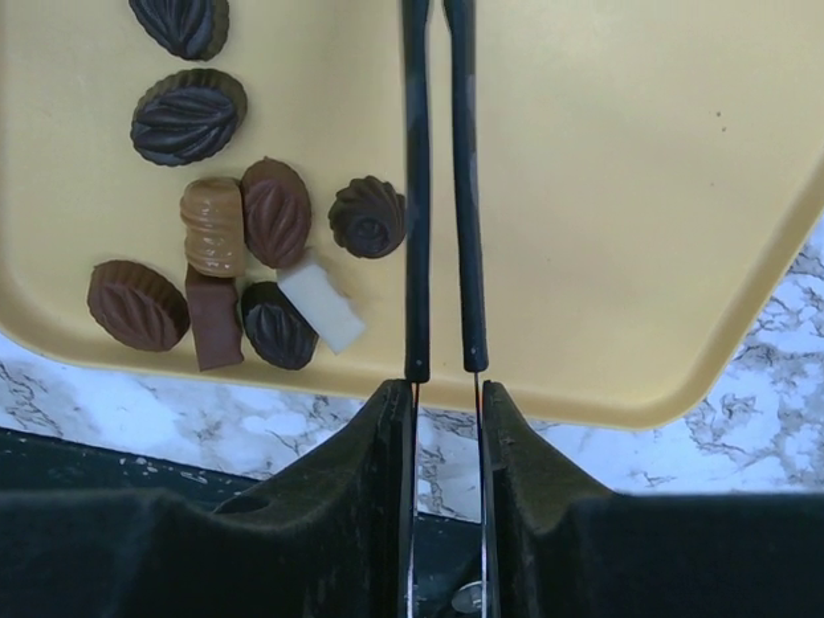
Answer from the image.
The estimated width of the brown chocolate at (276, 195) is 0.8 in.
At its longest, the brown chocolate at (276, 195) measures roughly 1.4 in.
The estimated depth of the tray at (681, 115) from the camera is 8.7 in.
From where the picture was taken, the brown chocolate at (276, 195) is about 7.3 in away.
